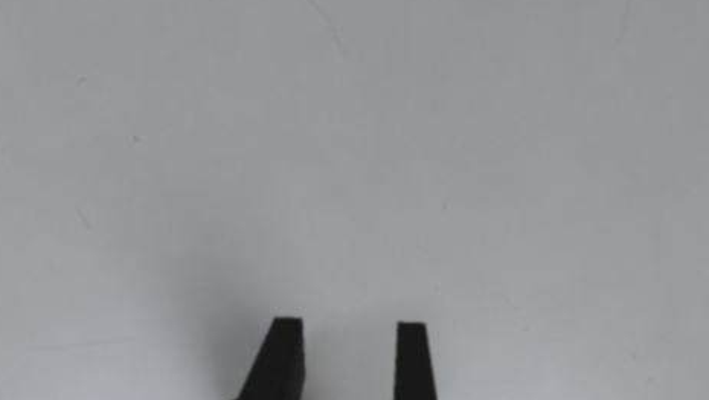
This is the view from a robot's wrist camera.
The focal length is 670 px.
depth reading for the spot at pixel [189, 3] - 0.146 metres
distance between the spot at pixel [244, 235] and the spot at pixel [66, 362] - 0.077 metres
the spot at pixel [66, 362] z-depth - 0.208 metres
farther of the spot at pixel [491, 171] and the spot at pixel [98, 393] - The spot at pixel [98, 393]
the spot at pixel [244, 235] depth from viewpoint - 0.176 metres
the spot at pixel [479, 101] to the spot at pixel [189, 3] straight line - 0.067 metres
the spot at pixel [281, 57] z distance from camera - 0.149 metres
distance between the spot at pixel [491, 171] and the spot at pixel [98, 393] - 0.141 metres
